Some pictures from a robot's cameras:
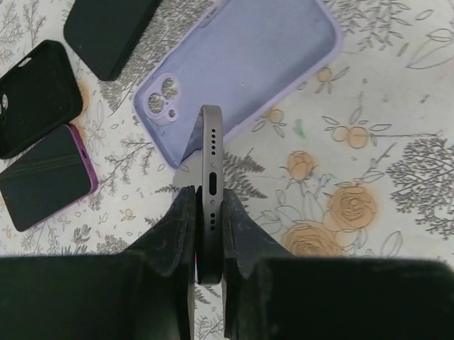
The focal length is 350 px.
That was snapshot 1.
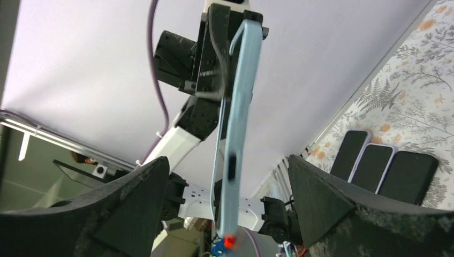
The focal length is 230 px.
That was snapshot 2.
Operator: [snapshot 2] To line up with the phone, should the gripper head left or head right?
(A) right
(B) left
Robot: (A)
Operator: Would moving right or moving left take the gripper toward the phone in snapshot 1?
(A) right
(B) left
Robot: (B)
